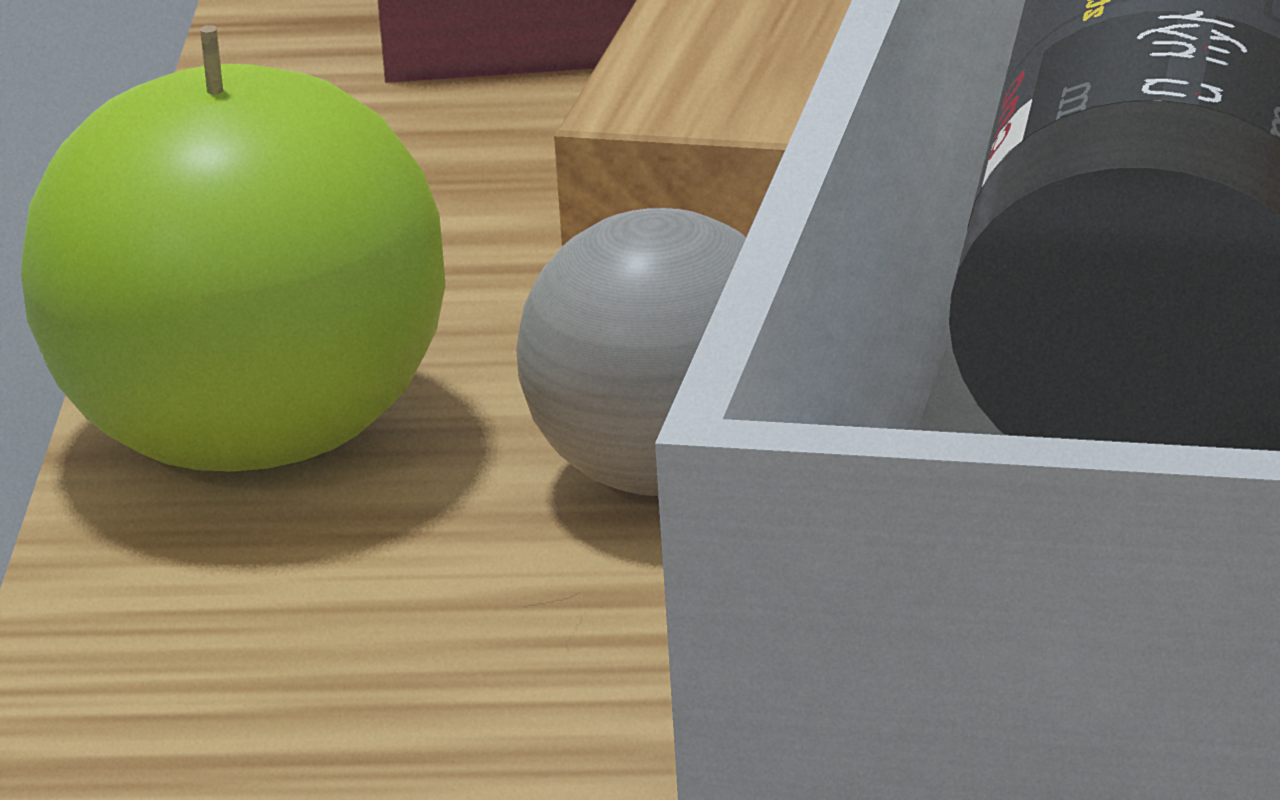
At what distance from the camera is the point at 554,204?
0.84 m

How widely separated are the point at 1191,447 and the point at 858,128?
109mm

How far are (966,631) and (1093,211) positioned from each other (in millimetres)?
54

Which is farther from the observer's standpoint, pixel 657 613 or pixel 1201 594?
pixel 657 613

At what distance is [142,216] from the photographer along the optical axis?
2.388 ft

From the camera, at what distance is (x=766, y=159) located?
0.79 meters

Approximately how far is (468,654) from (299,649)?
0.081 ft

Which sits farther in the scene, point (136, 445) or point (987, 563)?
point (136, 445)

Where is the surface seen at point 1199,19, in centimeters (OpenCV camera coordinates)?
(7.1, -4.8, 63.1)

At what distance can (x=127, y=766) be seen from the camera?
0.69 m

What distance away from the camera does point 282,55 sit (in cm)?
89.6

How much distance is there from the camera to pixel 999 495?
0.60 metres

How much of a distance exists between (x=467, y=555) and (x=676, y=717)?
0.376ft

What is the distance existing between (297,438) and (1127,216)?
0.17 meters

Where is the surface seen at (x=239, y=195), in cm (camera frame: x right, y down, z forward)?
(-5.8, -3.0, 72.7)

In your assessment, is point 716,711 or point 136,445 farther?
point 136,445

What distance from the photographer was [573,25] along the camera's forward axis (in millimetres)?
879

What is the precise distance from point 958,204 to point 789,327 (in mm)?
136

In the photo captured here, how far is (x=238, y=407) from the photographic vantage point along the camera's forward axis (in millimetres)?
733

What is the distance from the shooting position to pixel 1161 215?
0.61m

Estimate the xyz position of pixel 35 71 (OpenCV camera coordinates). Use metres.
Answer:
(-0.109, -0.059, 0.899)
